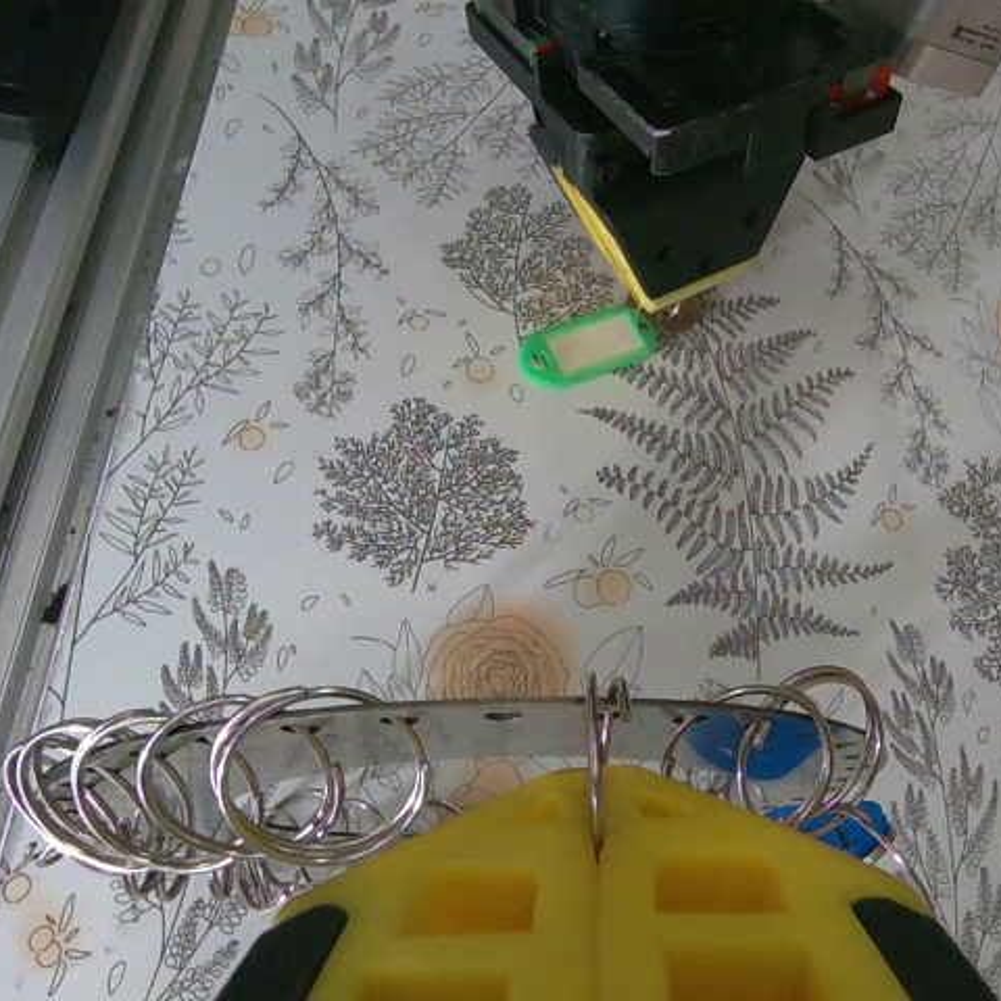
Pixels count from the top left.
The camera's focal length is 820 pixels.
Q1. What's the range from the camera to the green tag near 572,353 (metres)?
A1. Approx. 0.269 m

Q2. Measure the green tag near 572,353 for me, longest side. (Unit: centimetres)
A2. Approx. 4.8 cm

